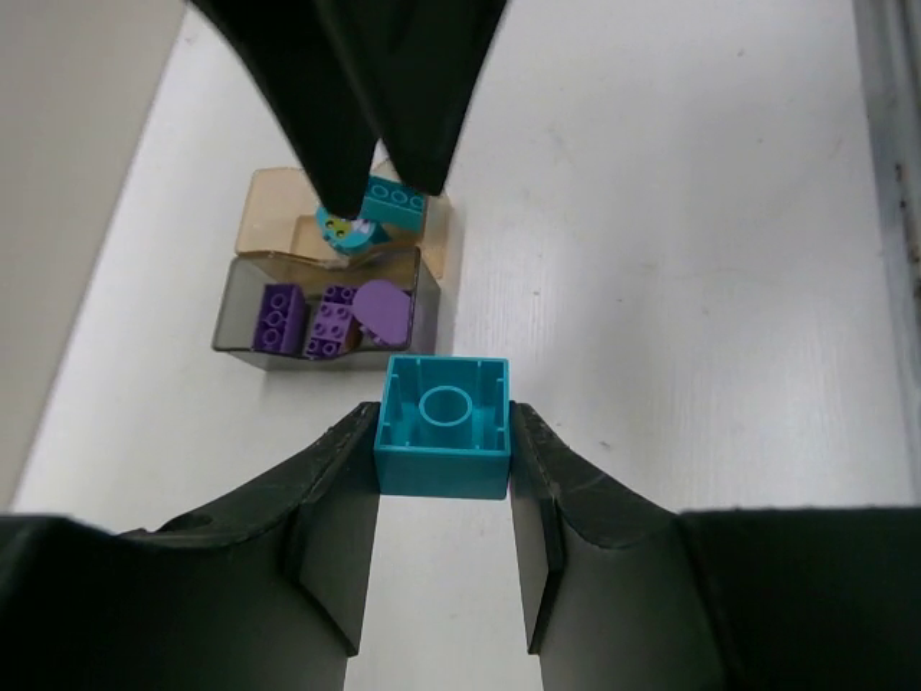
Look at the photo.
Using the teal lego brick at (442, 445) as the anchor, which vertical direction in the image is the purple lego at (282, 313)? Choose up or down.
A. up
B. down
A.
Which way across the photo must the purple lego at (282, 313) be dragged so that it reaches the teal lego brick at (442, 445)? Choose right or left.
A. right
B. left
A.
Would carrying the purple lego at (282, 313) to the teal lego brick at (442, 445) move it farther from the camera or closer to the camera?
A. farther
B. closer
B.
